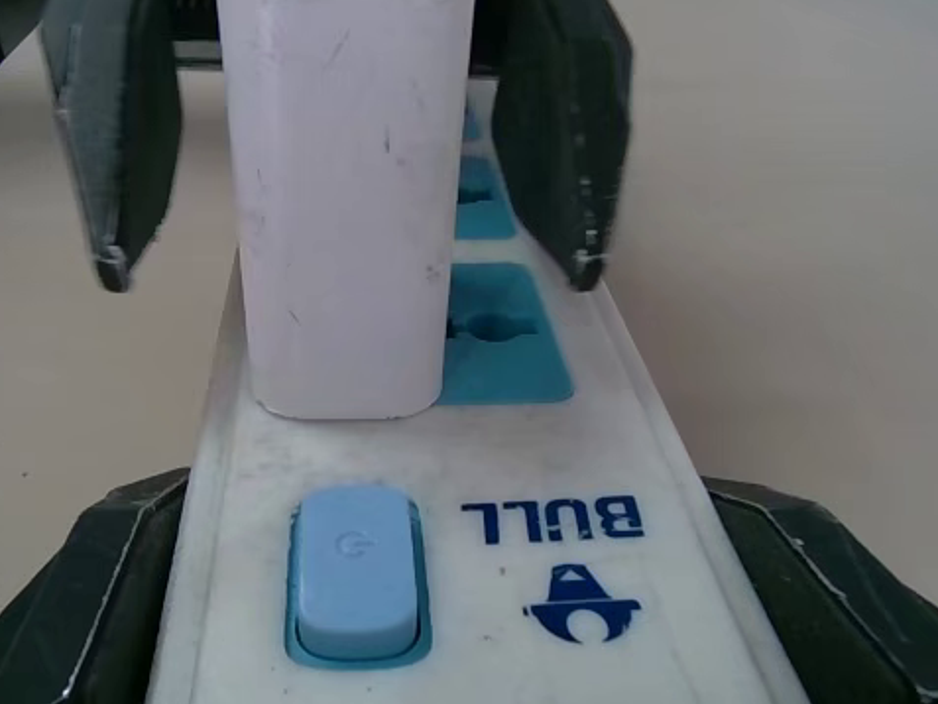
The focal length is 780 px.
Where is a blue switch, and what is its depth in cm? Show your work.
Position in the image: (356, 569)
Opposite edges: (292, 574), (421, 574)
Size in pixels = 421 − 292 = 129 px
Real size ≈ 1.2 cm
Depth = focal length × real size / size in pixels = 780 × 1.2 / 129 = 7.3 cm
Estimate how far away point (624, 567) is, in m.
0.073
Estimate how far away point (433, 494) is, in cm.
8.1
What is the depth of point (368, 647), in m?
0.066
